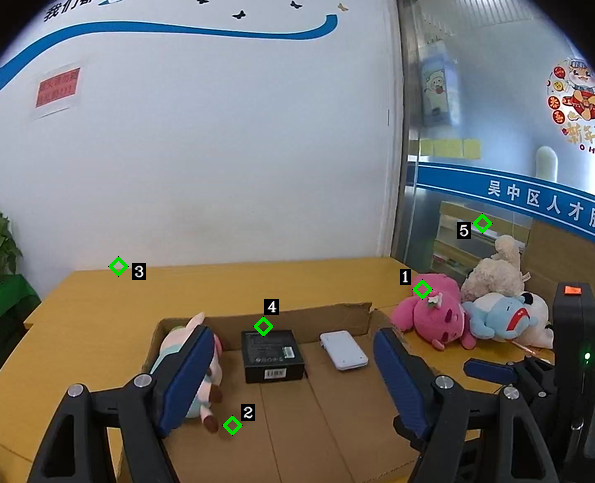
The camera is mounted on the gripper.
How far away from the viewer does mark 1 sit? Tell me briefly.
I'd say 62.7 cm.
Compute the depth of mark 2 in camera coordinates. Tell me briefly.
Roughly 28.7 cm.
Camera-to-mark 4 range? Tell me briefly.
Close to 46.6 cm.
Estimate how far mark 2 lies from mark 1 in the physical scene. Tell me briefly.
approx 56.6 cm
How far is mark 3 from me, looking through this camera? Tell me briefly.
Maybe 78.7 cm.
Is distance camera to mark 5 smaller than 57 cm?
no
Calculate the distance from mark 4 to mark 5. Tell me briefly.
Close to 77.5 cm.
